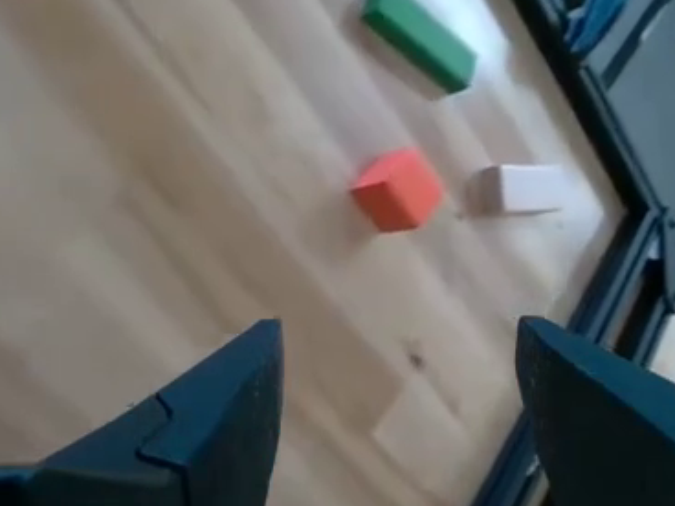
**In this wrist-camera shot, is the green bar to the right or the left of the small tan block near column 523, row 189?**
left

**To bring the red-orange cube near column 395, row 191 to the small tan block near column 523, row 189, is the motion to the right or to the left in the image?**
right

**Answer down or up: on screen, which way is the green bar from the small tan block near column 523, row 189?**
up

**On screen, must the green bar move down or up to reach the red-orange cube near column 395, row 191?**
down

